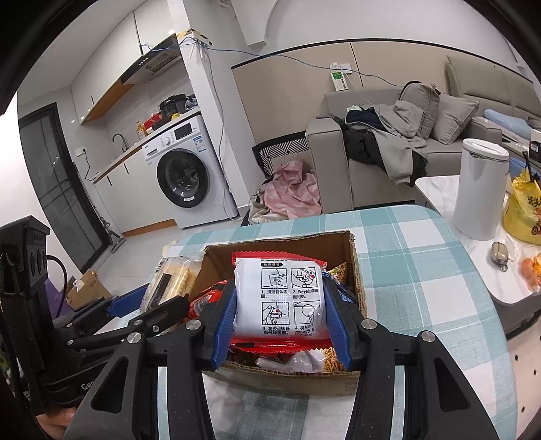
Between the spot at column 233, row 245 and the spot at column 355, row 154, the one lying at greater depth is the spot at column 355, row 154.
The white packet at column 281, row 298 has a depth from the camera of 108 mm.
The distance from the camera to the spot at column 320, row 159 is 1287 mm.
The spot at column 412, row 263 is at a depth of 307 mm.
